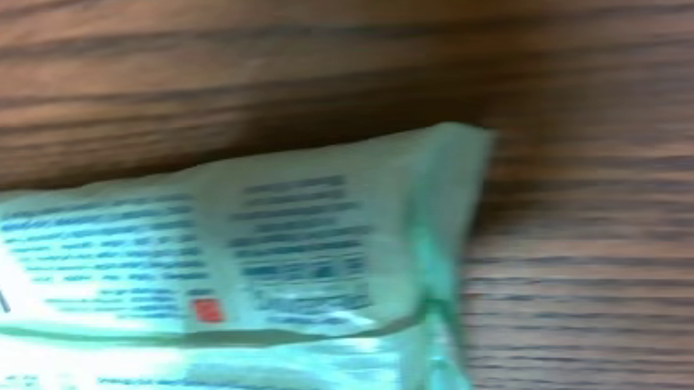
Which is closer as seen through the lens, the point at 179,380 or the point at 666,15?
the point at 666,15

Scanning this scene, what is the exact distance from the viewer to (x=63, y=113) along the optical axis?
0.116 m

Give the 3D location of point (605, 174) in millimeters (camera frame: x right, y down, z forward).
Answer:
(45, -4, 106)

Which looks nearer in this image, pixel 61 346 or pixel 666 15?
pixel 666 15

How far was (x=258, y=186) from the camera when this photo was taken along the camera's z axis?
102 mm

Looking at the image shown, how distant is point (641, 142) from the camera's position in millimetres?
103

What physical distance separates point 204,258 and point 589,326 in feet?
0.252

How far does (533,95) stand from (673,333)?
5.6cm

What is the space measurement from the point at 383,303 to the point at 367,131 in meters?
0.032

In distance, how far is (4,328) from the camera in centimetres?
12.4

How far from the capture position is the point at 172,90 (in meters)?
0.111

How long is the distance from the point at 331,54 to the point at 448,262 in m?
0.044

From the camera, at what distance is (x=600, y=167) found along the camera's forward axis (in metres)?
0.105

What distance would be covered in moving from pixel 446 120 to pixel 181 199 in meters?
0.050

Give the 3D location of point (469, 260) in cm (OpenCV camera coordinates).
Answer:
(2.4, 1.3, 11.6)

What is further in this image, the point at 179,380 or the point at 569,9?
the point at 179,380

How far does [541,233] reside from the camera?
0.366 feet

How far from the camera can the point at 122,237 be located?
0.359 feet

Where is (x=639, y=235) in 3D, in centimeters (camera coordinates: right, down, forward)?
(5.3, 0.7, 10.9)

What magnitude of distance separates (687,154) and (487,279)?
41mm

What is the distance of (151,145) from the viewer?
11.6 centimetres
